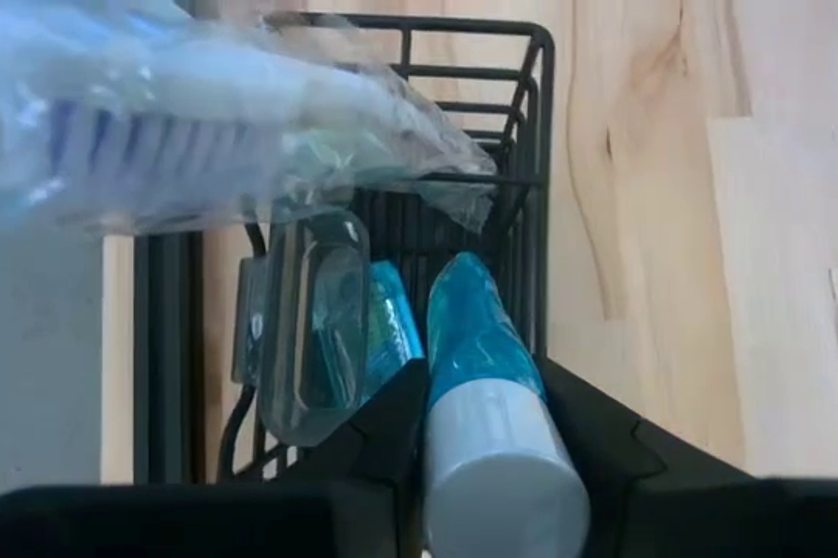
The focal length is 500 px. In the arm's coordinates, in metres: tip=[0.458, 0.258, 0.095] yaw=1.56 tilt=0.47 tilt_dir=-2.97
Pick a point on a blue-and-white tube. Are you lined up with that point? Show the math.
Blue-and-white tube: pixel (481, 406)
Spot straight below the gripper: (481, 371)
Error right in the image ≈ 0.000 m
Error up in the image ≈ -0.003 m
Image right, in the arm's axes = (cos(yaw), sin(yaw)) = (cos(1.56), sin(1.56)) = (0.011, 1.000)
Image up, in the arm's axes = (-sin(yaw), cos(yaw)) = (-1.000, 0.011)
Move = error right * image right + error up * image up = 0.000 * (0.011, 1.000) + (-0.003) * (-1.000, 0.011) = (0.003, 0.000) m
New position = tip + move = (0.458, 0.258) + (0.003, 0.000) = (0.461, 0.258) m
Length of the move = sqrt(0.003^2 + 0.000^2) = 0.003 m
Lined up (within 0.02 m)? 0.003 < 0.02, so yes
